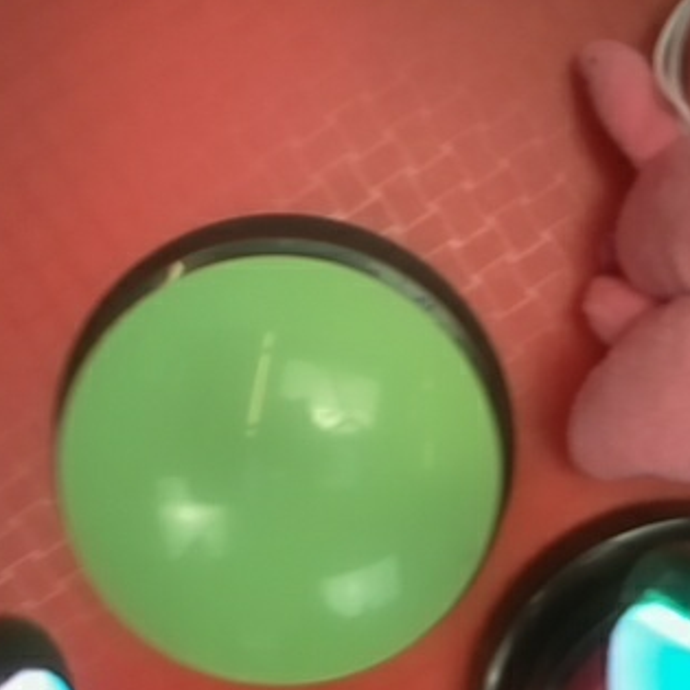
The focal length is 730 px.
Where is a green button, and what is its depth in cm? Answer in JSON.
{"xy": [285, 458], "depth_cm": 11.1}
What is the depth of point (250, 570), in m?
0.114
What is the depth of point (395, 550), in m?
0.115
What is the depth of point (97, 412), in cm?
11.0
